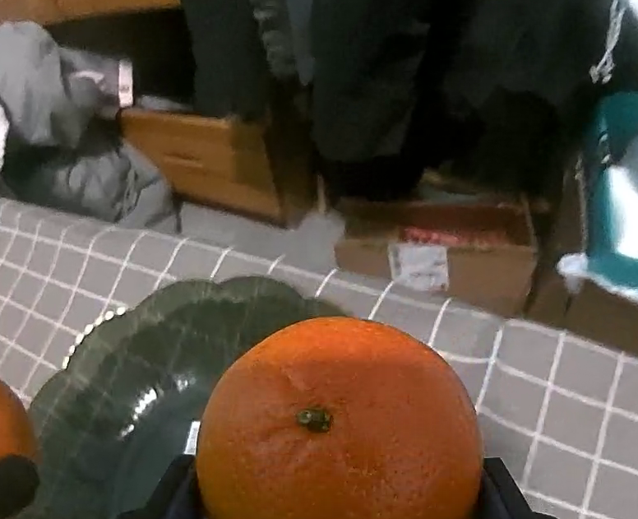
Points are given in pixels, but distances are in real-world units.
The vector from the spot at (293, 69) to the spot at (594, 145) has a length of 32.4 centimeters.
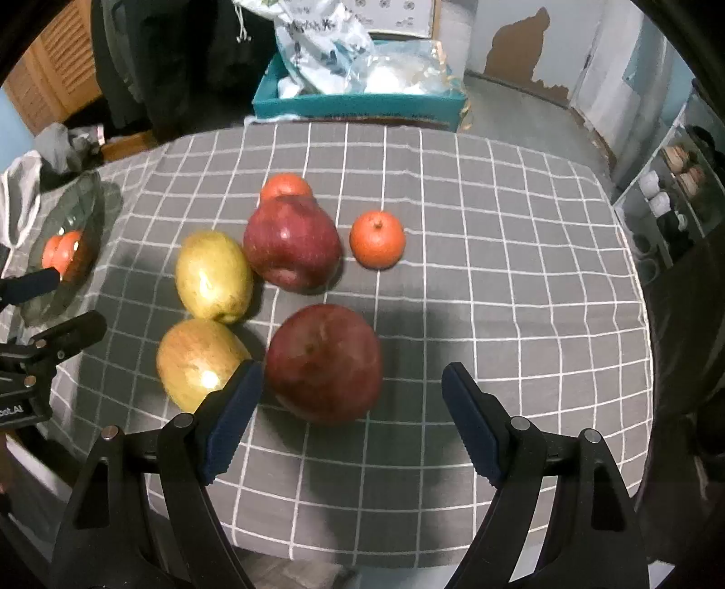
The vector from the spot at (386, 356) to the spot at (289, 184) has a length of 15.8 centimeters.
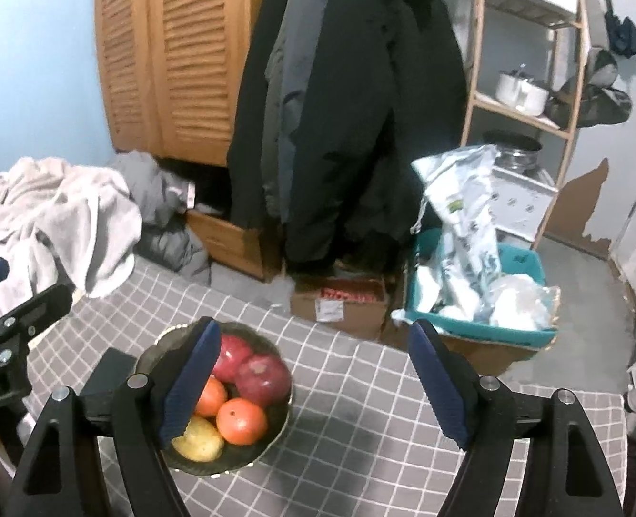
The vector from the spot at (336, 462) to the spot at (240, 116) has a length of 67.2 centimeters.
